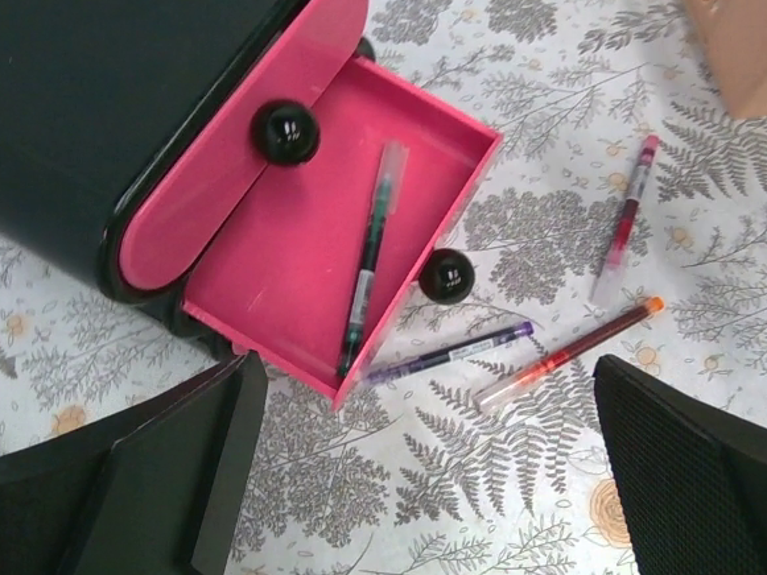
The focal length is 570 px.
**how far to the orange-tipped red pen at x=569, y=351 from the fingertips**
The gap between the jaw tips and the orange-tipped red pen at x=569, y=351 is about 236 mm.

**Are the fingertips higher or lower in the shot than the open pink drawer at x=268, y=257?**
In the shot, the fingertips appear lower than the open pink drawer at x=268, y=257.

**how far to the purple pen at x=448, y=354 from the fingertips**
The gap between the jaw tips and the purple pen at x=448, y=354 is about 217 mm.

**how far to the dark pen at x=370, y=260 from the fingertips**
The gap between the jaw tips and the dark pen at x=370, y=260 is about 170 mm.

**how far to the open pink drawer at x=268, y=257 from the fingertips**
The gap between the jaw tips and the open pink drawer at x=268, y=257 is about 192 mm.

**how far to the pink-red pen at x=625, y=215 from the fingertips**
The gap between the jaw tips and the pink-red pen at x=625, y=215 is about 294 mm.

